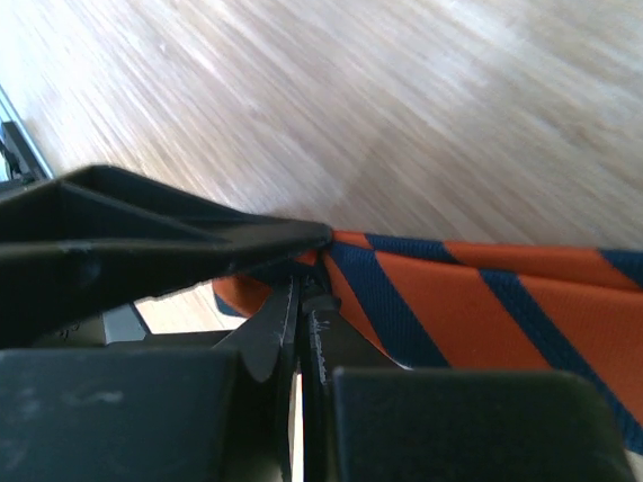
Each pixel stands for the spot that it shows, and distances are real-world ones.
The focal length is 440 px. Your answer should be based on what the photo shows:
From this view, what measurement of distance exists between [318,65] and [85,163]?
25.0 cm

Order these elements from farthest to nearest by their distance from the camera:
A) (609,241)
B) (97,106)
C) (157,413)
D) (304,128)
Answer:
(97,106), (304,128), (609,241), (157,413)

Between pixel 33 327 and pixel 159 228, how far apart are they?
0.154 feet

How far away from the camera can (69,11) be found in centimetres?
25.3

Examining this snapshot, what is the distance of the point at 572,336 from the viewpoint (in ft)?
0.312

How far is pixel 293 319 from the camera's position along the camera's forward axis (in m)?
0.101

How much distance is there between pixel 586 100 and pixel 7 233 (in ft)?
0.410

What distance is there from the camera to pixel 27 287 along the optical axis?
0.078 metres

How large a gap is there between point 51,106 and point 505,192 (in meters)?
0.356

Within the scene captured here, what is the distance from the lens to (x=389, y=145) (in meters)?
0.121

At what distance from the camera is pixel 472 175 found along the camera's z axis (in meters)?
0.107

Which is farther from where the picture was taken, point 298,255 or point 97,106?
point 97,106

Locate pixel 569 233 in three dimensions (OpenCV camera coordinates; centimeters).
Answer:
(5.3, -0.2, 9.5)

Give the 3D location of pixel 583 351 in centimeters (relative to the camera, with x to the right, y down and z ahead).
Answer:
(5.5, 2.3, 9.4)

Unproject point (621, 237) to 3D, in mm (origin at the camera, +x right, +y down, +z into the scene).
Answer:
(59, -1, 88)

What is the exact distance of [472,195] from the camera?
10.8 centimetres

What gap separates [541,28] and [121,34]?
0.202 meters

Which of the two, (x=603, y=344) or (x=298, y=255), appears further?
(x=298, y=255)

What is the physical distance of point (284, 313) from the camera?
103 mm

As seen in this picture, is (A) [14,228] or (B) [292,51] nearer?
(A) [14,228]

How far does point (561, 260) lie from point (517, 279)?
1.0 centimetres

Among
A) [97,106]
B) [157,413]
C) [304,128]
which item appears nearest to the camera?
[157,413]

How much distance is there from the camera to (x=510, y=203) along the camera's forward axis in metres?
0.102
